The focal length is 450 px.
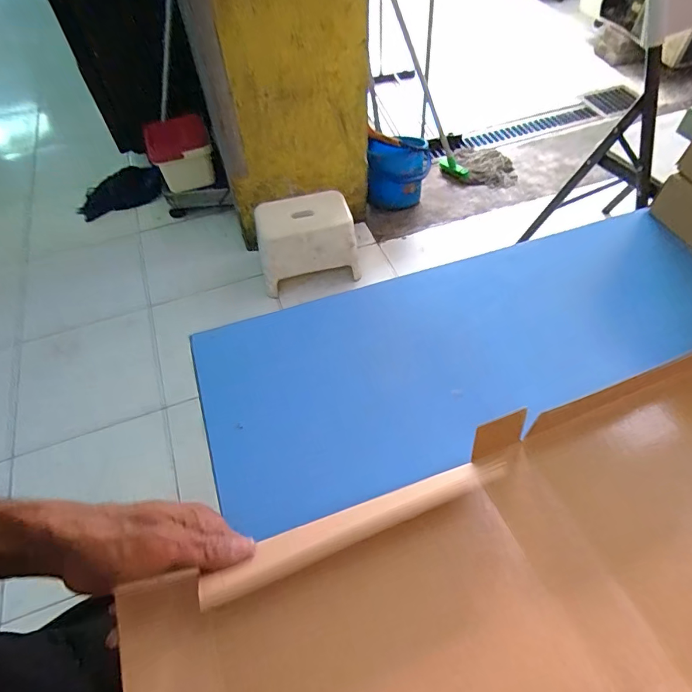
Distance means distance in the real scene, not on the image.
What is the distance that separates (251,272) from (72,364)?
2.106 ft

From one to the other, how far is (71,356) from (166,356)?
329 mm

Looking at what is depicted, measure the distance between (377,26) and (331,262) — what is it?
4.512 ft

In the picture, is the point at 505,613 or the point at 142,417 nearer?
the point at 505,613

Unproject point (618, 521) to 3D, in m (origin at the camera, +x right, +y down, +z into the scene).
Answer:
(0.207, 0.133, 0.345)

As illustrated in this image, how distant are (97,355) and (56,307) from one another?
540 millimetres

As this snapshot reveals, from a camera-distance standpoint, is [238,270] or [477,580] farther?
[238,270]

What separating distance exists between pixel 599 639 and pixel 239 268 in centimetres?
148.9

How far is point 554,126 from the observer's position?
233.2cm

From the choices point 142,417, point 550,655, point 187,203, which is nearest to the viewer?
point 550,655

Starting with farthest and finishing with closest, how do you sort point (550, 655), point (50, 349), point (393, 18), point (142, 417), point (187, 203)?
point (393, 18) > point (187, 203) > point (50, 349) > point (142, 417) > point (550, 655)

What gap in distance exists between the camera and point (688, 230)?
516 millimetres

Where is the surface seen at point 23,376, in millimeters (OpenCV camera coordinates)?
(-1034, 98, 1451)

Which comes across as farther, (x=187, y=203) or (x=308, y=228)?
(x=187, y=203)

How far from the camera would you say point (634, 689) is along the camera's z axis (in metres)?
0.28

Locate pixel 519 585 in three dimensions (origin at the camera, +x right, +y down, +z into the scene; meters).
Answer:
(0.121, 0.167, 0.316)

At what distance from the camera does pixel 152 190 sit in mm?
1811

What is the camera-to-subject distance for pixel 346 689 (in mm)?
267

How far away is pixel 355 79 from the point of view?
49.68 inches

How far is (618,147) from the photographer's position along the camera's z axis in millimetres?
1150

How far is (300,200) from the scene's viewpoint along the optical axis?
145.7 cm

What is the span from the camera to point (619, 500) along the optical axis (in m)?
0.35

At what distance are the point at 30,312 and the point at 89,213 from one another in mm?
489
